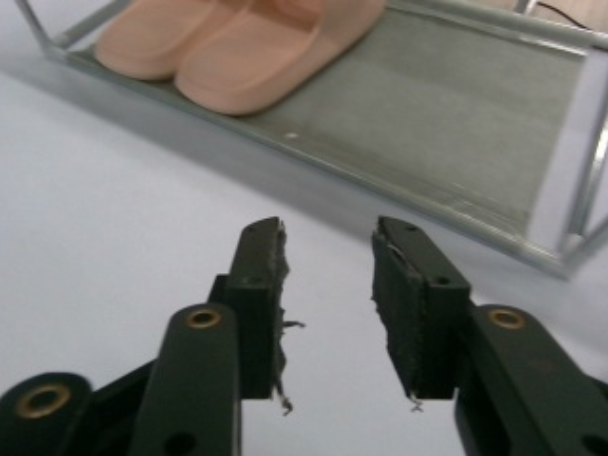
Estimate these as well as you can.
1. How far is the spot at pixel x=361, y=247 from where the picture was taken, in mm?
~274 mm
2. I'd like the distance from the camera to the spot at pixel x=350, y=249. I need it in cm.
~27.4 cm
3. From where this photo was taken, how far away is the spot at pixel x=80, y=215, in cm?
~29.4 cm
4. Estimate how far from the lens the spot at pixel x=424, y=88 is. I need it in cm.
~35.4 cm
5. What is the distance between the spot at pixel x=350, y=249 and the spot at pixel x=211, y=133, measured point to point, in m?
~0.152 m
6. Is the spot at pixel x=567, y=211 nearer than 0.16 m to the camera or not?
no
